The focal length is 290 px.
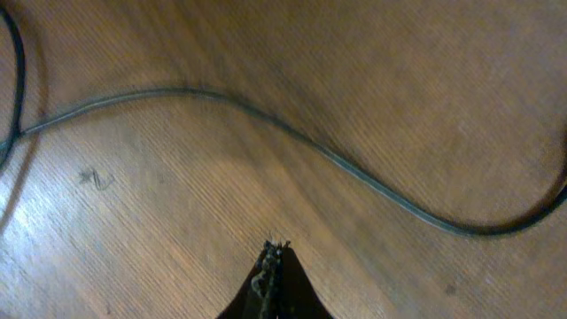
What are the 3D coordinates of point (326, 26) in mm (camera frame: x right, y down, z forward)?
(21, -65, 139)

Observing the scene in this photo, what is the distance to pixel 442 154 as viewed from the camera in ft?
0.447

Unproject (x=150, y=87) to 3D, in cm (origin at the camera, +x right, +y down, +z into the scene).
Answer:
(-6.4, -3.5, 13.8)

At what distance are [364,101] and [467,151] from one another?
0.179 ft

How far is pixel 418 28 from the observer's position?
5.47 inches

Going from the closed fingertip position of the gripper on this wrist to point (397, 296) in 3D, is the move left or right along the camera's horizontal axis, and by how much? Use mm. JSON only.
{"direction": "right", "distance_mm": 54}

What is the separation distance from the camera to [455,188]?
13.6 centimetres

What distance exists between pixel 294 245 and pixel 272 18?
0.358 ft

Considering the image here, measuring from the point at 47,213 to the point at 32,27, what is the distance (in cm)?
9.1

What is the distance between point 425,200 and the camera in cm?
13.5

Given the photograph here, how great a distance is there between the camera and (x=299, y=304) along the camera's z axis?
0.060m

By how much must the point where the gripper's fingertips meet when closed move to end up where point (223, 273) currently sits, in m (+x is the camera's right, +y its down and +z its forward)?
(-0.027, 0.019, 0.039)

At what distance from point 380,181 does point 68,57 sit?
0.162 meters

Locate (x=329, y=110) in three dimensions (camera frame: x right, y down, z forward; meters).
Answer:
(0.021, -0.024, 0.137)

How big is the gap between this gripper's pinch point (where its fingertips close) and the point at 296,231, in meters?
0.040

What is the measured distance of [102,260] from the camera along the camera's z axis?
13.4 centimetres

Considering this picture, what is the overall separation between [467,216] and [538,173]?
0.132 feet

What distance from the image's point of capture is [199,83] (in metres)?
0.138

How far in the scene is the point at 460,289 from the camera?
13.4 centimetres

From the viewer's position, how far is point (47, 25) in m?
0.139

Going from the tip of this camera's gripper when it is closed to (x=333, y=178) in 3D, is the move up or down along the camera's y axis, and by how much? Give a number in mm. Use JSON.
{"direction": "up", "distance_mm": 25}

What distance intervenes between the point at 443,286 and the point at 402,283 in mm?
19
